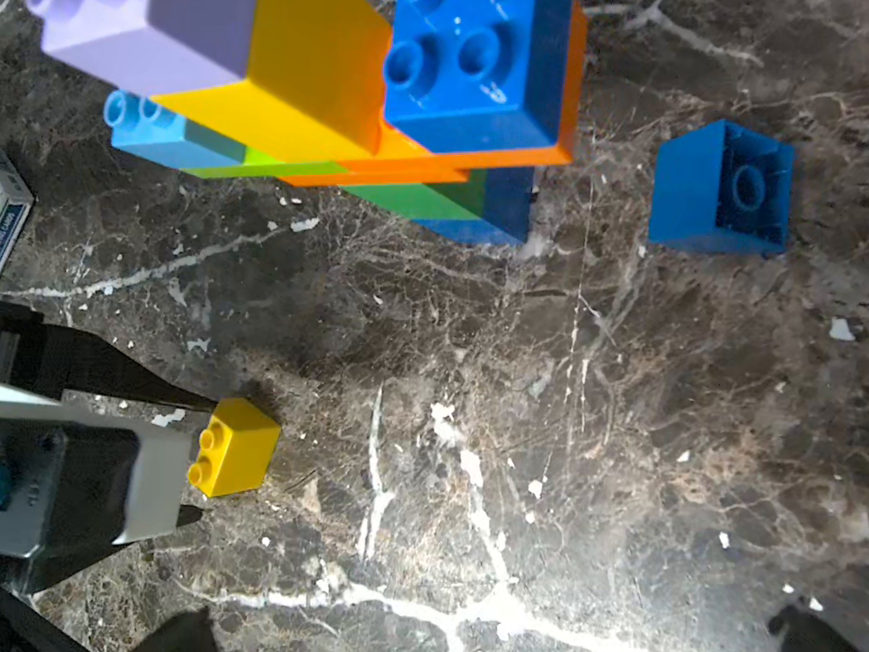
does moving the blue brick at column 721, row 191 to the yellow lego brick at column 240, row 437 mean bringing it closer to the camera or farther from the camera?
farther
As pictured, is the blue brick at column 721, row 191 to the right or the left of the gripper fingers?
right
I need the gripper to get away from the blue brick at column 721, row 191. In the image, should it go down or up?
down
From the camera's view, to reach the yellow lego brick at column 240, row 437, which way must the blue brick at column 721, row 191 travel horizontally?
left
